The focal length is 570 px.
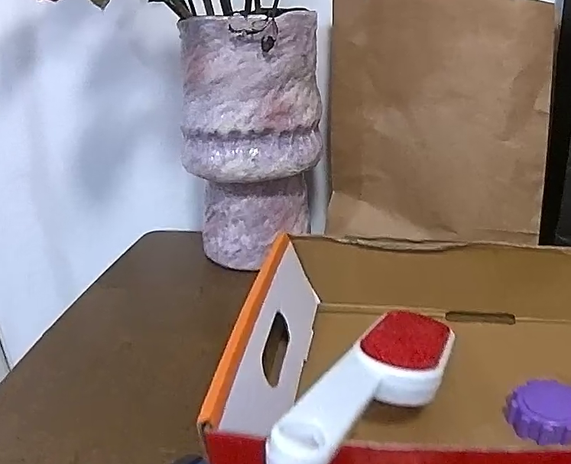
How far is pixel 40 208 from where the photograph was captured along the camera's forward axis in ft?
2.406

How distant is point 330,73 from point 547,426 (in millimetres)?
377

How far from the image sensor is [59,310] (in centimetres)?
79.7

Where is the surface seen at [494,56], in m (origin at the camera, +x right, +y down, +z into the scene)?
(0.174, -0.158, 0.461)

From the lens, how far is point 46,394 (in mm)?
390

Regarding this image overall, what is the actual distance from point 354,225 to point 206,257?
15.5 cm

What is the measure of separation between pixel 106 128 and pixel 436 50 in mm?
392

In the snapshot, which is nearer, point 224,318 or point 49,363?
point 49,363

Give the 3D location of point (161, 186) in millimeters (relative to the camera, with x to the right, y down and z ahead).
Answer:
(-149, -57, 673)

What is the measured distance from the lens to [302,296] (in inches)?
17.25

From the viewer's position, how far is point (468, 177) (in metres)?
0.491

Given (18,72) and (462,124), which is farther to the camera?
(18,72)

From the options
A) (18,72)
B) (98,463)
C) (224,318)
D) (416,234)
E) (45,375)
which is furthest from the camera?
(18,72)

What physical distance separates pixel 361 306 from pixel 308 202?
0.567 ft

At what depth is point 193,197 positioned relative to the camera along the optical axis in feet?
2.188

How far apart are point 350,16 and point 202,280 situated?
0.284 meters

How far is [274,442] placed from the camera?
0.692ft

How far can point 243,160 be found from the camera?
0.491 meters

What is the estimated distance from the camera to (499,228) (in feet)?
1.614

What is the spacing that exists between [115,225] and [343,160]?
32.2 cm

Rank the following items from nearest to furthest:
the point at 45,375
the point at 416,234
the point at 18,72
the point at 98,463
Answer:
the point at 98,463
the point at 45,375
the point at 416,234
the point at 18,72

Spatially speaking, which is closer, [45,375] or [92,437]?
[92,437]

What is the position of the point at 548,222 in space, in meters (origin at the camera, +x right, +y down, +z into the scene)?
(0.236, -0.014, 0.480)
